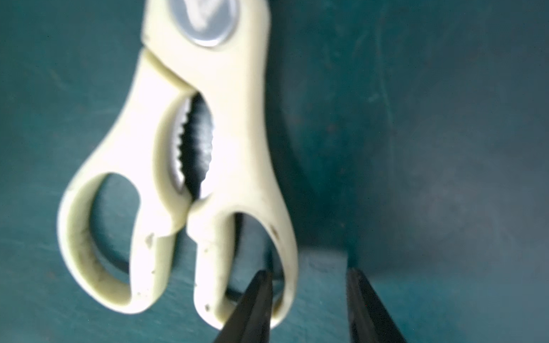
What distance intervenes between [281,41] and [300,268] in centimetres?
8.0

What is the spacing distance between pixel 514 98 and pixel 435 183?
0.032 m

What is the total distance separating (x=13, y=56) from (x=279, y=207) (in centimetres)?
8.8

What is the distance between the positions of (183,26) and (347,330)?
131 millimetres

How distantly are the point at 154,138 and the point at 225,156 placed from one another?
1.9cm

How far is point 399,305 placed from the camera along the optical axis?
10.4 centimetres

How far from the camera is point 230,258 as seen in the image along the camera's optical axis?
89 millimetres

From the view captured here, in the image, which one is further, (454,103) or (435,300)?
(435,300)

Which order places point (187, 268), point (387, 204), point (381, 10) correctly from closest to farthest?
point (381, 10)
point (387, 204)
point (187, 268)

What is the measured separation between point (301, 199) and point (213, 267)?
0.122 ft

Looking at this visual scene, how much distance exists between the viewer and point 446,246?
87 millimetres

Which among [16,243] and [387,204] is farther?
[16,243]

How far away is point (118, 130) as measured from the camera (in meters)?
0.069

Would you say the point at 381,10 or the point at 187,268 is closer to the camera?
the point at 381,10

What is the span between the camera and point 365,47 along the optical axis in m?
0.061

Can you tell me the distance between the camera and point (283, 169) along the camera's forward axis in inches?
3.18

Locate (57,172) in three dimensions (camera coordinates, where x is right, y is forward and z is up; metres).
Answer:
(-0.077, 0.093, 0.000)

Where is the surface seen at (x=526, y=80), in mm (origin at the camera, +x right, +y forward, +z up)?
(71, 59, 24)

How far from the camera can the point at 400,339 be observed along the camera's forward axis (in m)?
0.063

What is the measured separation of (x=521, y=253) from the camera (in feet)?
0.278

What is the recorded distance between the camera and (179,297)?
0.383ft

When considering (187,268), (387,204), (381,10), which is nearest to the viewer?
(381,10)

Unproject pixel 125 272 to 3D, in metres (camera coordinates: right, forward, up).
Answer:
(-0.062, 0.110, -0.039)
